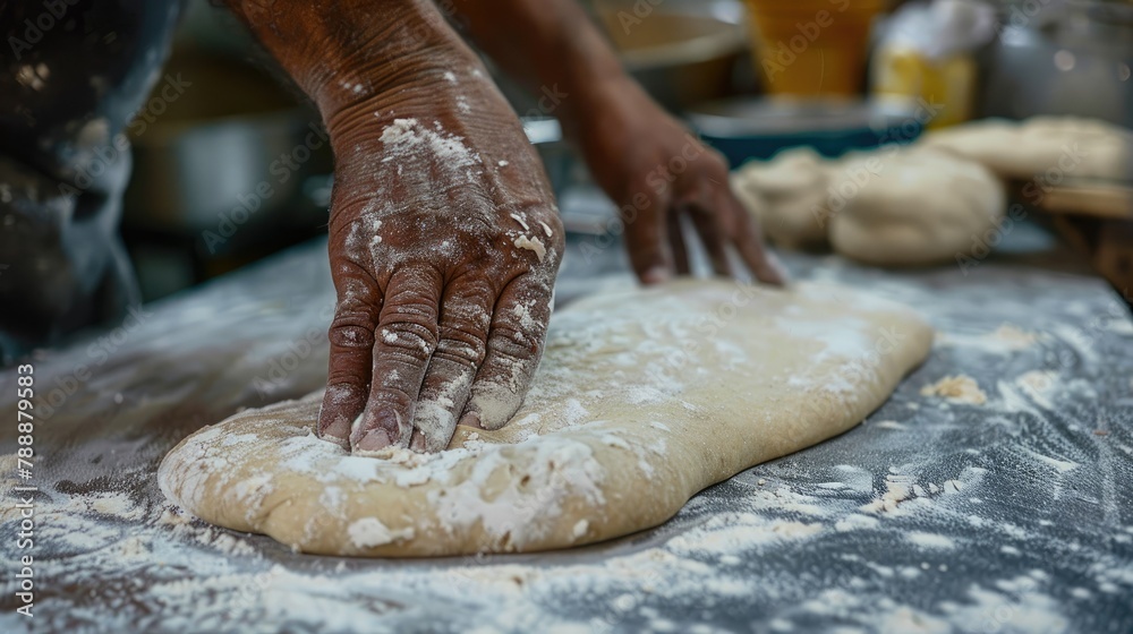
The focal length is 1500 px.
From the camera, how far is the flattened dough at [572, 428]?
a) 73 cm
b) 44 cm
Answer: a)
How far away from the viewer does the dough ball at [913, 206] sit?
a) 77 cm
b) 55 cm
c) 109 cm
d) 39 cm
Answer: c)
What's the 3D distance the flattened dough at [572, 428] to the dough ball at [913, 206]?
a) 46 cm
b) 25 cm
c) 84 cm
Answer: a)
How far from the camera would you say pixel [1125, 473] is?
a) 113 cm
b) 75 cm
c) 171 cm
Answer: b)
Work out how far pixel [373, 71] is from the camera's viewpoint.
a) 76 cm
b) 118 cm
c) 184 cm
Answer: a)
Give the 3D distance separating pixel [401, 210] and pixel [54, 8].
a) 84 cm
b) 28 cm
c) 48 cm
Answer: b)
Checking: how far is pixel [401, 210] from my camera right now?
a) 106 cm
b) 74 cm
Answer: b)
Can you tell if pixel [54, 8] is more than 40 cm away from the camera?
a) Yes
b) No
Answer: a)
